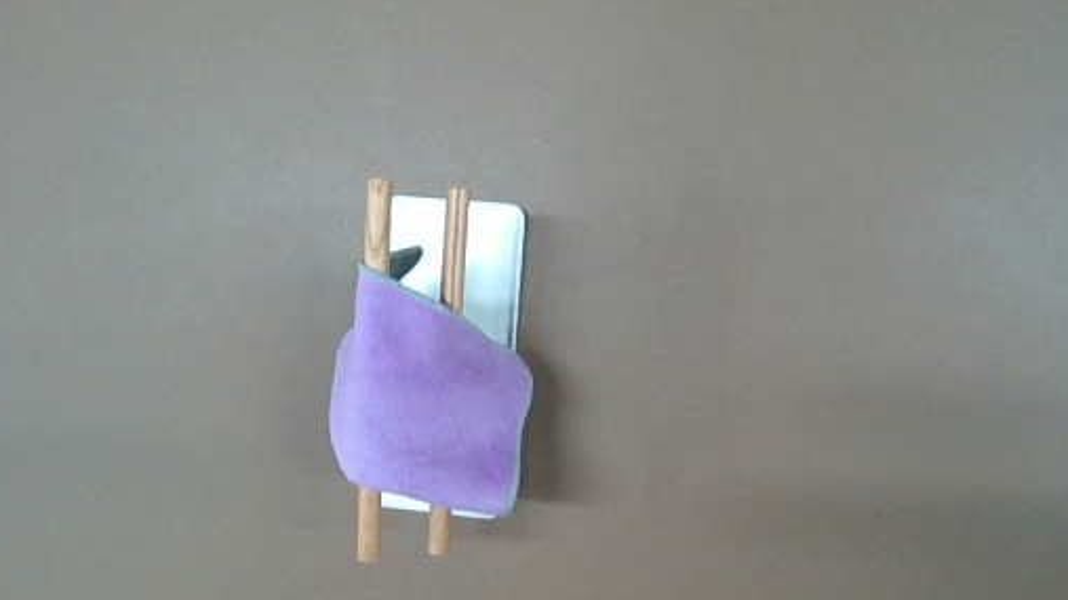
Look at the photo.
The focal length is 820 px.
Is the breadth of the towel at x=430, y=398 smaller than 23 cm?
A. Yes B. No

A

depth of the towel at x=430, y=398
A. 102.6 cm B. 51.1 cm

B

